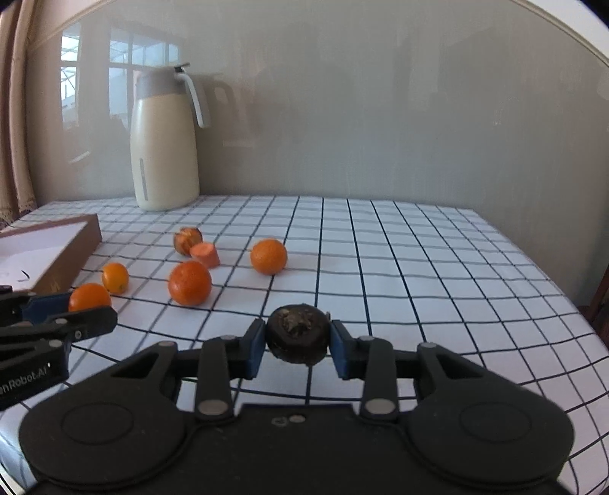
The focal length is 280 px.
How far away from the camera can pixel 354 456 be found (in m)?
0.043

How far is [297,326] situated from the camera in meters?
0.134

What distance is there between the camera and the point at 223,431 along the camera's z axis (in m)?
0.049

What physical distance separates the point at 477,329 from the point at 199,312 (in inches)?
10.24

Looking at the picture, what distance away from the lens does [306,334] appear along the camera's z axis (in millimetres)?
131

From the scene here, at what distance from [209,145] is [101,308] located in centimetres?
47.1

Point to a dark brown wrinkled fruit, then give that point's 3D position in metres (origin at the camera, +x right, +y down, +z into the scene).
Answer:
(298, 334), at (0.000, 0.035, 0.131)

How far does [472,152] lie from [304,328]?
1.848ft

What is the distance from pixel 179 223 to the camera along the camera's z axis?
43.3cm

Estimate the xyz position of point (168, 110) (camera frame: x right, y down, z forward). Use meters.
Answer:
(-0.226, -0.261, 0.411)

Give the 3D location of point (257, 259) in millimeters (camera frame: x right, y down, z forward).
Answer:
(-43, 0, 295)

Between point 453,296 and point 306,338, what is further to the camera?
point 453,296

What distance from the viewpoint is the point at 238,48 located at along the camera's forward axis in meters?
0.435

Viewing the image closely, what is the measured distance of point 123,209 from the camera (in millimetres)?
506

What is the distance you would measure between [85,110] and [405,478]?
846 mm

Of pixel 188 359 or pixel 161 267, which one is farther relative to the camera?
pixel 161 267

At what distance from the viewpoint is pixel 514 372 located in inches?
6.70

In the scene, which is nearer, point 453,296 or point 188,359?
point 188,359
